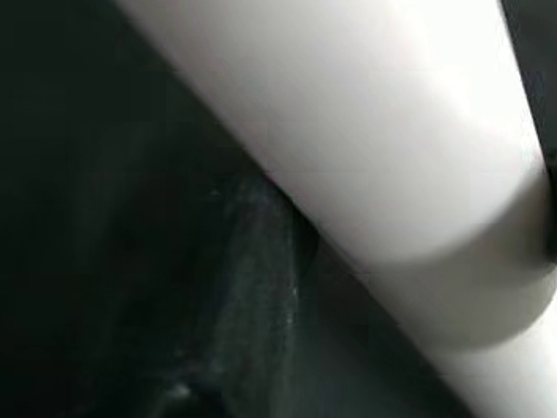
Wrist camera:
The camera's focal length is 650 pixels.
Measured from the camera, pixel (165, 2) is 6.1 cm away.
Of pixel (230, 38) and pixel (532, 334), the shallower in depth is pixel (230, 38).
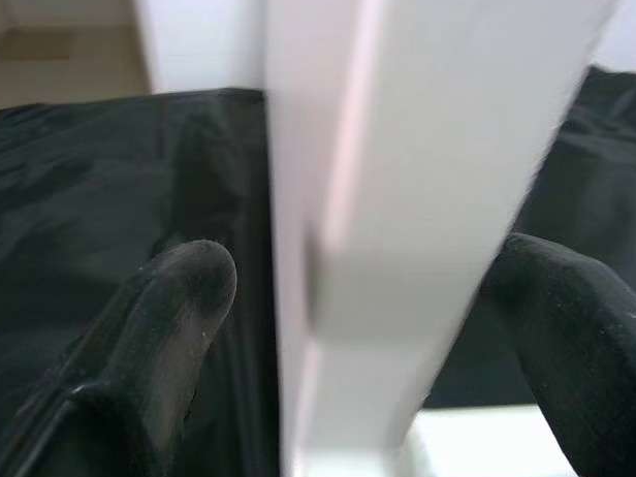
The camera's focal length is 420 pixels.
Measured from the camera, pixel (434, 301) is 7.4 cm away.
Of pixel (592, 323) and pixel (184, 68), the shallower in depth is pixel (592, 323).
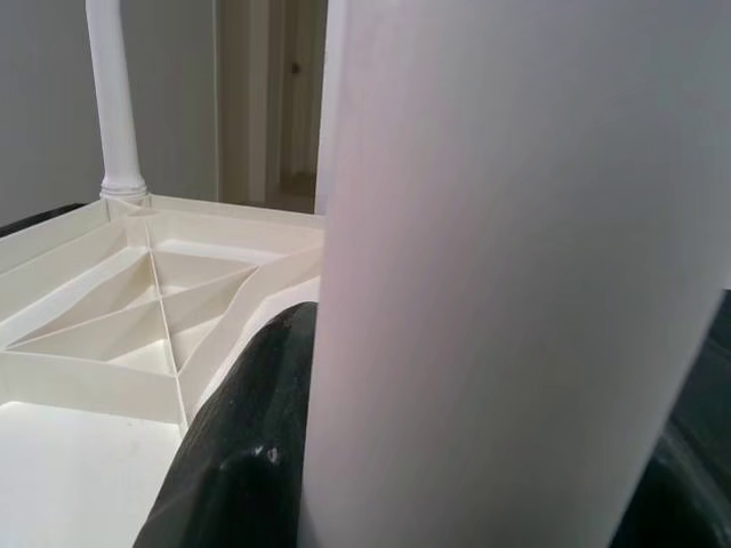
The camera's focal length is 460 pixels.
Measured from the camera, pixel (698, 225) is 5.0 cm away.
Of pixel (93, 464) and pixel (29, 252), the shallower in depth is pixel (93, 464).
